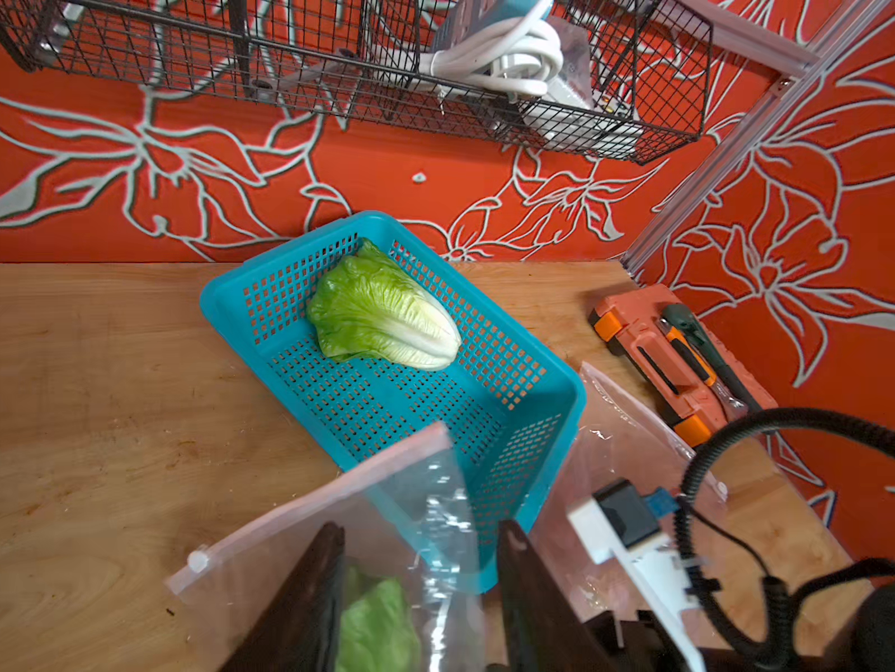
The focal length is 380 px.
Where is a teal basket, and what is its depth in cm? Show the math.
Location: (209, 299)
Opposite edges: (268, 251), (546, 499)
Size in the image = √((546 − 268)² + (499 − 251)²) = 373 px
Actual size ≈ 35.4 cm
Distance = focal length × actual size / size in the image = 380 × 35.4 / 373 = 36.1 cm
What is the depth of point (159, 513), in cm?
32.9
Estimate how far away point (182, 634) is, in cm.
28.9
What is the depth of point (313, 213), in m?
0.515
